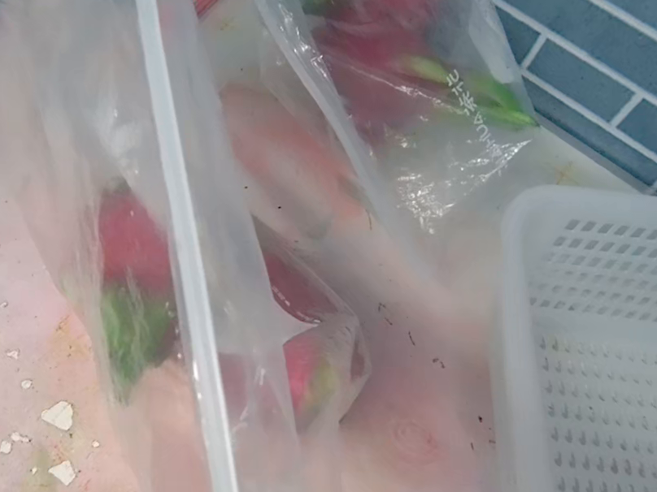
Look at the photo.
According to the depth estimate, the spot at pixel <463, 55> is 0.406 metres from the camera.
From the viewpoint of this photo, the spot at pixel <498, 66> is 0.407 metres away.
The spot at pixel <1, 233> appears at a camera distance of 0.385 metres.
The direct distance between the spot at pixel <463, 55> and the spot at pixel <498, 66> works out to 0.024 metres.
